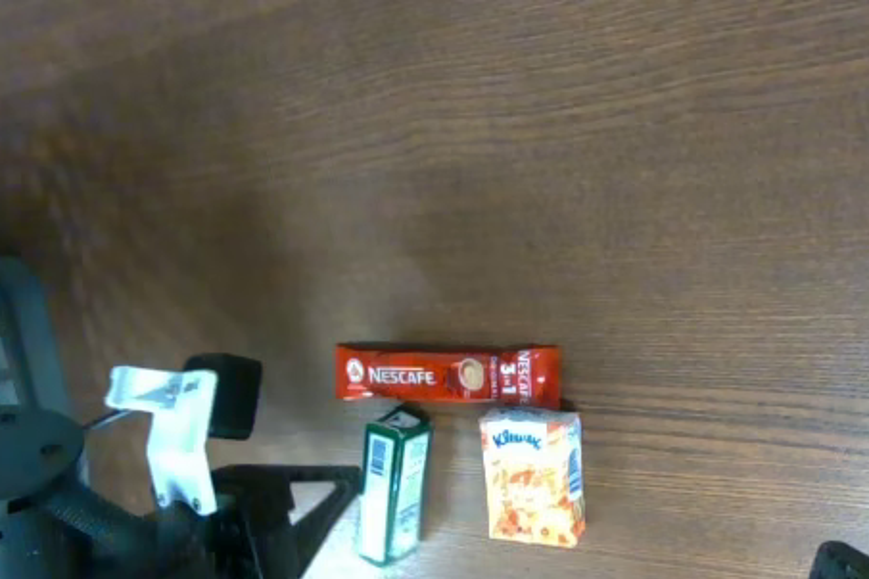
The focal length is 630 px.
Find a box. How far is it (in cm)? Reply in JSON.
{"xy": [399, 432], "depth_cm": 37.1}
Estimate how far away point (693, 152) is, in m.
0.30
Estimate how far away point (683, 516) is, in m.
0.34
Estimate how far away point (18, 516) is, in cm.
20.6
